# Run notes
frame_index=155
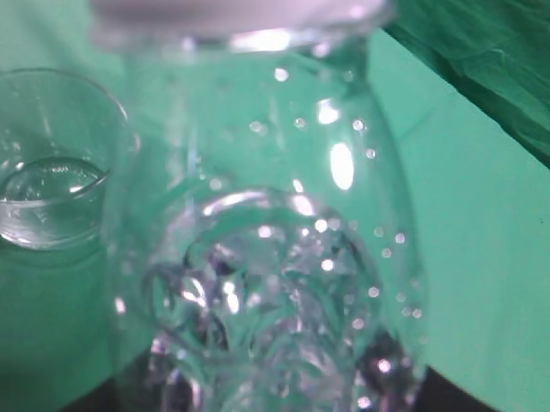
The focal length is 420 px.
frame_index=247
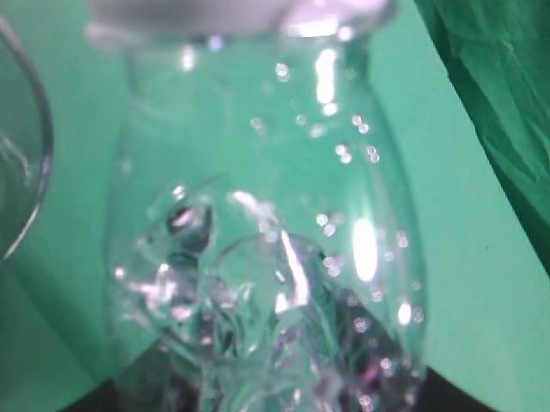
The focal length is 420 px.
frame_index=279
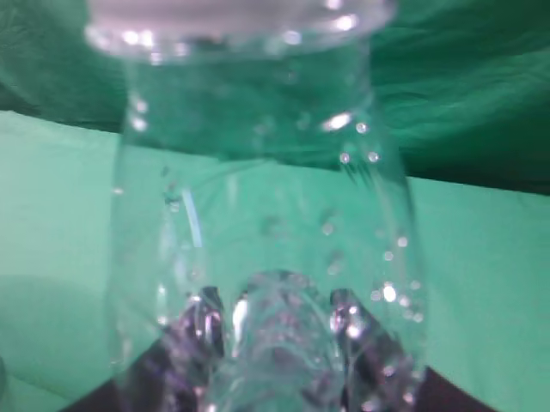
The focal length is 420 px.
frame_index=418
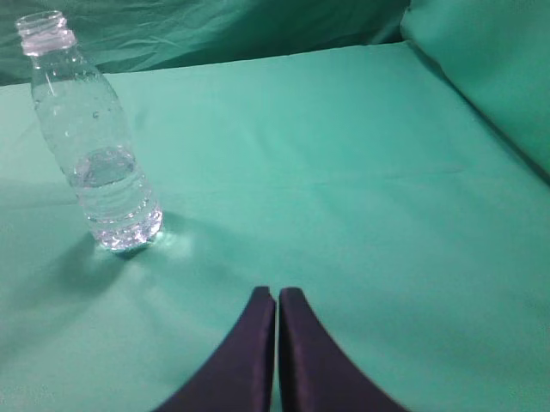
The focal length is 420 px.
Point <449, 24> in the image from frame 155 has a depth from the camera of 44 centimeters.
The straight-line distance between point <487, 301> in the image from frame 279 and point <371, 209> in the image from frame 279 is 14 centimeters.
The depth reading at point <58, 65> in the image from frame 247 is 21 centimeters.
